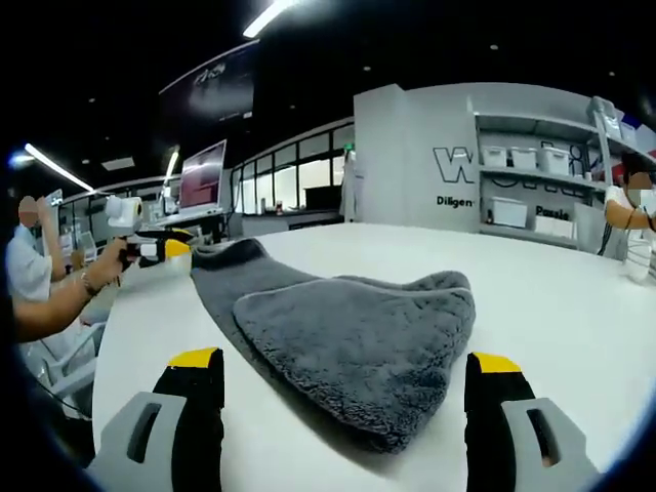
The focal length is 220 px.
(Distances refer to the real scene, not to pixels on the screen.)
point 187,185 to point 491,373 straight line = 99.9 centimetres
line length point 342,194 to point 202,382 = 286.2 centimetres
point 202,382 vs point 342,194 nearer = point 202,382
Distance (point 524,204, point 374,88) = 251.3 centimetres
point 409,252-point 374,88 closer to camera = point 409,252
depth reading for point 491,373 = 6.8 centimetres
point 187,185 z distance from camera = 69.4 centimetres
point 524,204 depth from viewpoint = 152.7 centimetres
